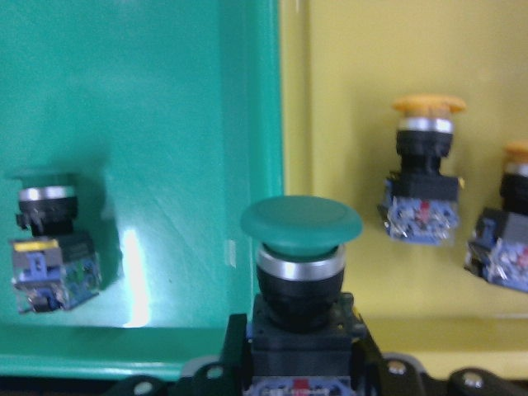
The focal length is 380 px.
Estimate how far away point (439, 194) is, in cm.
20.4
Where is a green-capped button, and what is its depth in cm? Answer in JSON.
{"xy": [299, 226], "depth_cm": 11.6}
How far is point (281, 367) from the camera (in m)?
0.13
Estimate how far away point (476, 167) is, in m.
0.23
